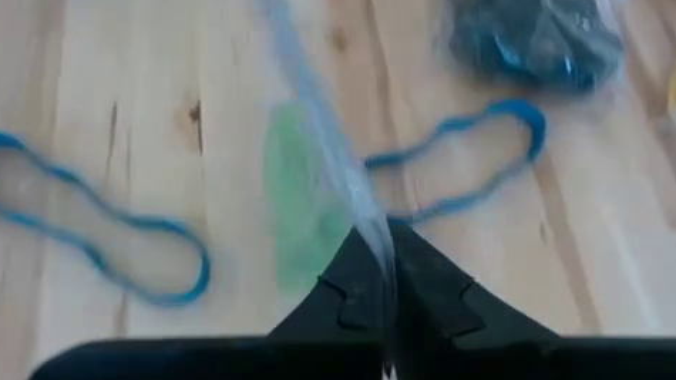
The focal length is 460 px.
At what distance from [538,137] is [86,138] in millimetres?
302

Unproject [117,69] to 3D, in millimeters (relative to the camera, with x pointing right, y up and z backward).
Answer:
(-147, 81, -304)

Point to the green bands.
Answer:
(302,195)

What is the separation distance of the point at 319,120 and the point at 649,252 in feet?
0.786

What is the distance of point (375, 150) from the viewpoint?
1.008 feet

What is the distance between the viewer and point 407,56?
33.8 centimetres

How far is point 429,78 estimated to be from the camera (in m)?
0.333

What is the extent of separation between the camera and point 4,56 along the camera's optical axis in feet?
0.972

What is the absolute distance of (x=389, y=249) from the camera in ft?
0.292

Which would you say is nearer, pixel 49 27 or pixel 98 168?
pixel 98 168

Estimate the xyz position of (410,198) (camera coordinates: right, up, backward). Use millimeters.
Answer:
(47, -5, -298)

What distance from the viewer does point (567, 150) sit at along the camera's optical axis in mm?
327

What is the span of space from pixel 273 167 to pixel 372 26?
0.137 meters

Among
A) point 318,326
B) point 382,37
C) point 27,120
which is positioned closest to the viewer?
point 318,326

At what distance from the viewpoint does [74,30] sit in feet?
1.016

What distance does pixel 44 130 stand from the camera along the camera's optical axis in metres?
0.282

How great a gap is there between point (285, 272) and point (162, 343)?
0.237 metres

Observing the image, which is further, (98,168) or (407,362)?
(98,168)
